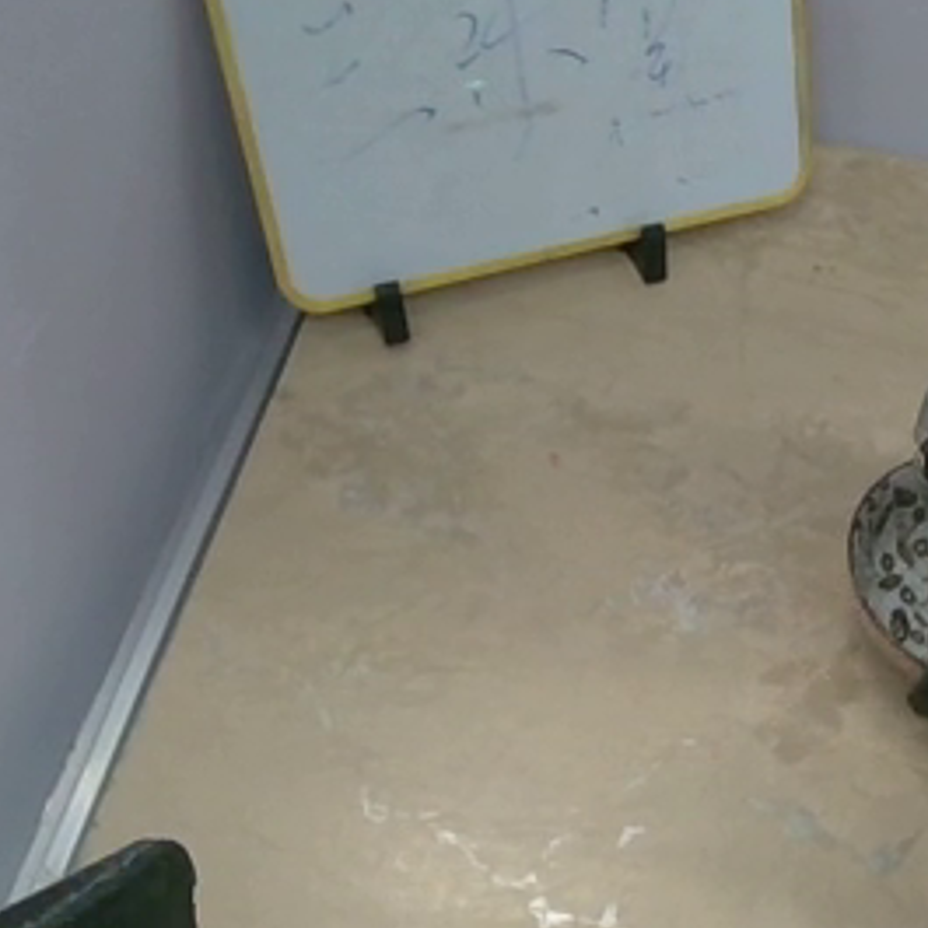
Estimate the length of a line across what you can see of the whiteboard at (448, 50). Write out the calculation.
Physical size ≈ 29.5 cm
Opposite edges: (228, 78), (798, 7)
Size in the image = sqrt((798 - 228)^2 + (78 - 7)^2) = 574 px
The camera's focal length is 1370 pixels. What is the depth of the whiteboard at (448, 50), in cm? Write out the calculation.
Distance from the camera = focal length * physical size / size in the image = 1370 * 29.5 / 574 = 70.4 cm
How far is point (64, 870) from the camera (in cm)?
55.7
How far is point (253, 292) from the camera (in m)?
0.723
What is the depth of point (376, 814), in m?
0.570
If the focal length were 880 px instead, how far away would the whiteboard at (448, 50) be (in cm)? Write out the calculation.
Distance from the camera = focal length * physical size / size in the image = 880 * 29.5 / 574 = 45.2 cm
